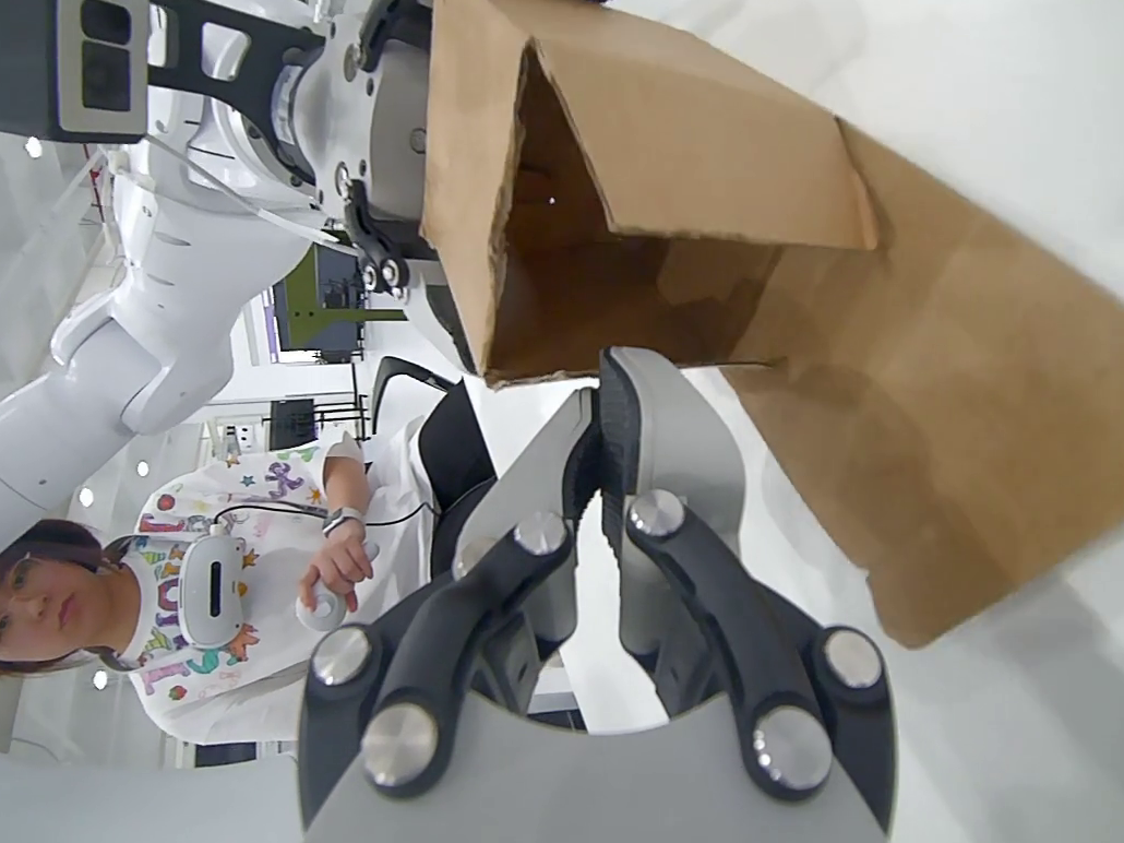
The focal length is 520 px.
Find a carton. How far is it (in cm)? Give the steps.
Location: (966, 407)
Endpoints: (430, 101), (1107, 530)
Apparent size = sqrt((1107 - 430)**2 + (530 - 101)**2) = 801 px
Actual size ~ 18.1 cm
Distance from the camera = focal length * actual size / apparent size = 520 * 18.1 / 801 = 11.8 cm
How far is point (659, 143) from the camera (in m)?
0.100
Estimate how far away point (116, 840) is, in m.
0.278
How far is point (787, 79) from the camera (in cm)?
15.7
